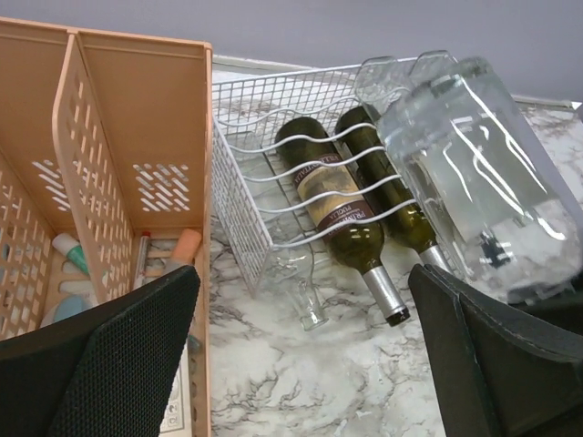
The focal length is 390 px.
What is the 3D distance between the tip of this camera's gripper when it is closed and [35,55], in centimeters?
24.2

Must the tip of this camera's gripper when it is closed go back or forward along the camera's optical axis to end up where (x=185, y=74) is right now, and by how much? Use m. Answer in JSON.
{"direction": "forward", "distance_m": 0.142}

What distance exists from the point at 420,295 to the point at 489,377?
5.7 cm

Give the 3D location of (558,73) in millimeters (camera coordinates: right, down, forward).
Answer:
(555, -302, 770)

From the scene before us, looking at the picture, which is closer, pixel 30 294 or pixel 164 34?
pixel 30 294

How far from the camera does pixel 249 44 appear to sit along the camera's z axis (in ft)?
2.178

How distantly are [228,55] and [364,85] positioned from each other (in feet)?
0.932

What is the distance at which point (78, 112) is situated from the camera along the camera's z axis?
0.260 meters

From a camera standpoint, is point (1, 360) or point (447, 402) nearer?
point (1, 360)

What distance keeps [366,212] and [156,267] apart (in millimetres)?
252

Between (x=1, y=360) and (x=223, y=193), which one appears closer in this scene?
(x=1, y=360)

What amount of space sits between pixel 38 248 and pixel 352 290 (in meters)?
0.346

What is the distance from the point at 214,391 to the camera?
415 mm

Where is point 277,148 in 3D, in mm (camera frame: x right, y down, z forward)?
(-18, -94, 537)

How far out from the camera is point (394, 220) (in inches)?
19.77

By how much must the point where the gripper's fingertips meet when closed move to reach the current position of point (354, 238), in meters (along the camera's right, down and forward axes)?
(0.070, 0.003, 0.312)

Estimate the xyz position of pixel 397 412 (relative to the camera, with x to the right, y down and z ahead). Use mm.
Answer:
(121, 221, 435)

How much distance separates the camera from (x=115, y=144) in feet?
1.135

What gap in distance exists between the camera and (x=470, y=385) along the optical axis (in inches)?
3.70

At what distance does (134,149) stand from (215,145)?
0.301ft

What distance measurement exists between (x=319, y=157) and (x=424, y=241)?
0.173m

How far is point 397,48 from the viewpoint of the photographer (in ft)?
2.270

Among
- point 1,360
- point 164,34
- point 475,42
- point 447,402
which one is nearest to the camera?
point 1,360

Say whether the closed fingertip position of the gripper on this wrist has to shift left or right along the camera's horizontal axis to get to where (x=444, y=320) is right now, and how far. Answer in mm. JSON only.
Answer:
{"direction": "right", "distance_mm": 40}

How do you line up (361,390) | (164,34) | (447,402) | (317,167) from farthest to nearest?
1. (164,34)
2. (317,167)
3. (361,390)
4. (447,402)

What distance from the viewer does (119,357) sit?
0.094 meters

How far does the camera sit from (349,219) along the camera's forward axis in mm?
460
